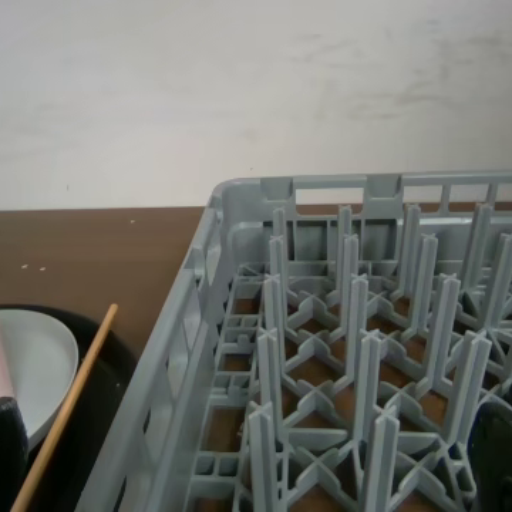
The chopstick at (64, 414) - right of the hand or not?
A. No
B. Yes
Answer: A
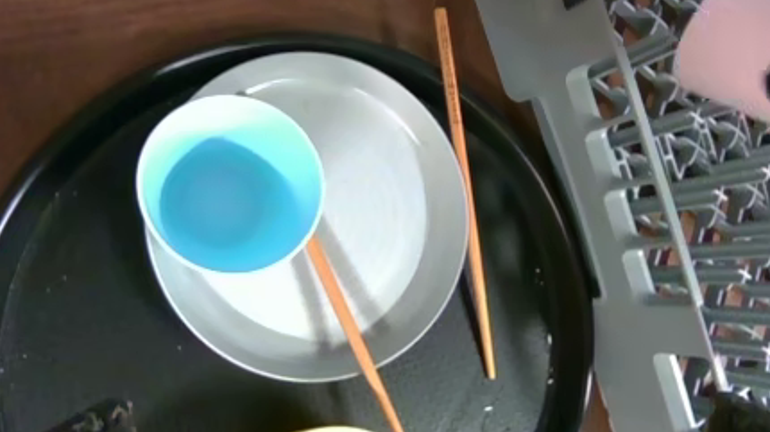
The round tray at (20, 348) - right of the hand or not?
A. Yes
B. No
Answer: B
